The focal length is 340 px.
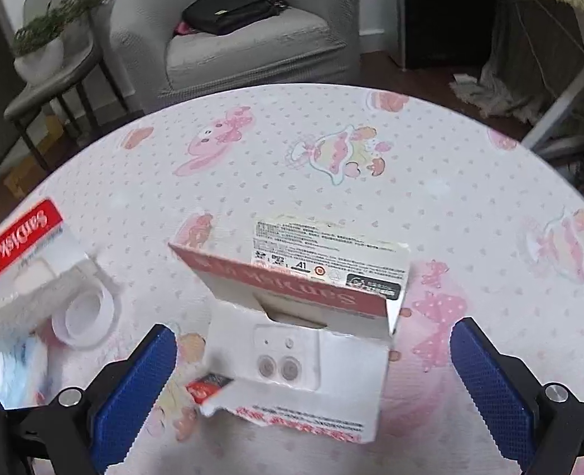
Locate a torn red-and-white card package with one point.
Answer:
[313,323]

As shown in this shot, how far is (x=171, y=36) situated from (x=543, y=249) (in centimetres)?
126.3

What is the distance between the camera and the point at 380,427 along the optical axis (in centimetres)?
10.8

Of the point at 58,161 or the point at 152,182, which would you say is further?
the point at 58,161

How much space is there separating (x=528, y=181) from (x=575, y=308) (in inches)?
3.25

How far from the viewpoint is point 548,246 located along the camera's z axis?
0.14 meters

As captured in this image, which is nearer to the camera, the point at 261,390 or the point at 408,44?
the point at 261,390

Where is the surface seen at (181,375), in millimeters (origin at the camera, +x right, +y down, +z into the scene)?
(-49, 60, 135)

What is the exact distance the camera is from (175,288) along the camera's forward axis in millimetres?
164

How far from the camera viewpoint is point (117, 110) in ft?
4.83

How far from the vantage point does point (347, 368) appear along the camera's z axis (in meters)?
0.12

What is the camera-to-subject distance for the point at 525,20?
3.015ft

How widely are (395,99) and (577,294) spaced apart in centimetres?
18.5

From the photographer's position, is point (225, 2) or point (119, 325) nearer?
point (119, 325)

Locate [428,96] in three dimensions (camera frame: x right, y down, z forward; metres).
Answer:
(0.521, -0.543, 1.166)

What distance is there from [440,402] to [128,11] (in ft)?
3.40

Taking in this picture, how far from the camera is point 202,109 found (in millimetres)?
275

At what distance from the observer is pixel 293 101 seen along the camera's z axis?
0.835ft
